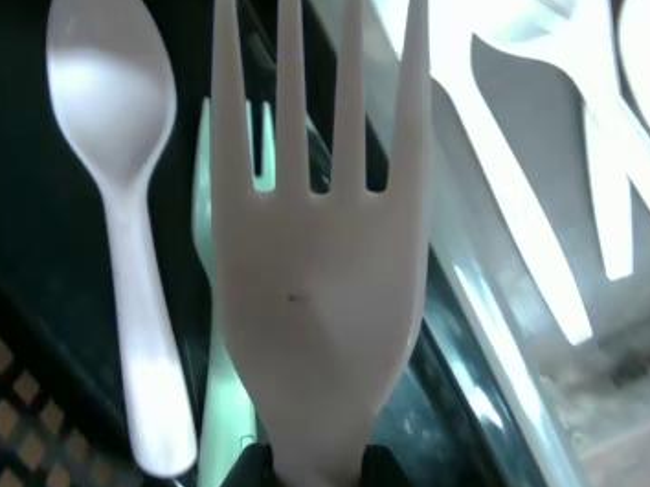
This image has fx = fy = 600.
width of the white handle near (164, 447) (m)? Just the number.
0.017
Which is nearest the camera out of the white spoon near (544, 19) and the white handle near (164, 447)?
white spoon
